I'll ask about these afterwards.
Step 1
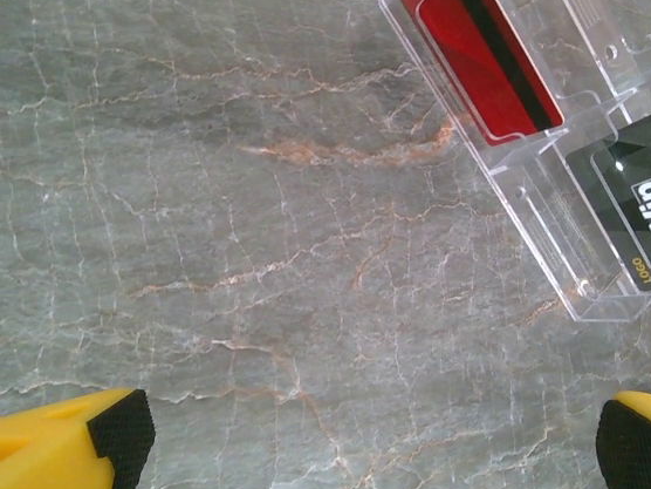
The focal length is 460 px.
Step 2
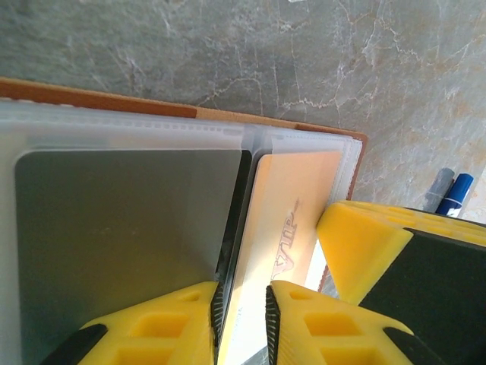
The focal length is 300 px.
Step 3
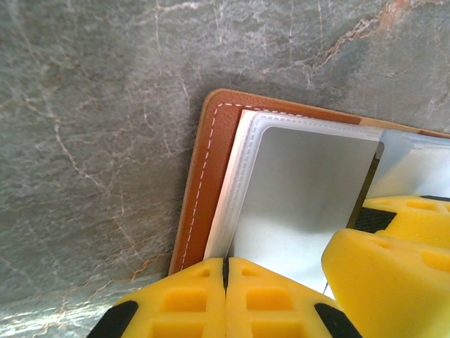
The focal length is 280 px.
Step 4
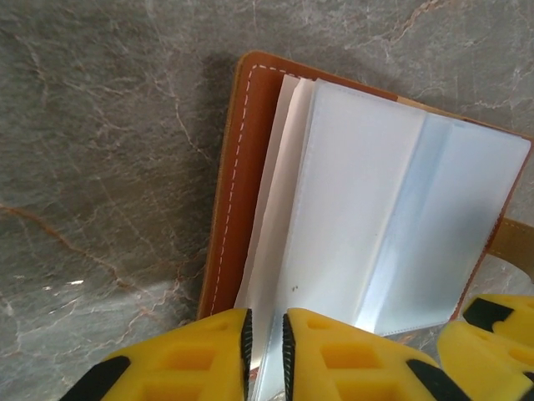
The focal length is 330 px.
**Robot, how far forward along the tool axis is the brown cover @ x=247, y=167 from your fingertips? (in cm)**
1.6 cm

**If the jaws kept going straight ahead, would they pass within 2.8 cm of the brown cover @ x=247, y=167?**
Nope

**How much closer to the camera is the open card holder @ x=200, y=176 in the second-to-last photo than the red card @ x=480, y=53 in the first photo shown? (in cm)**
11.9 cm

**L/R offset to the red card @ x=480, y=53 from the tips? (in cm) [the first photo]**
Right: 4.4 cm

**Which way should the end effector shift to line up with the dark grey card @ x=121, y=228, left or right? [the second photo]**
Left

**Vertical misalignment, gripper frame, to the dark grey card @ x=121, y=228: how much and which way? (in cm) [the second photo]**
Up: 3.6 cm

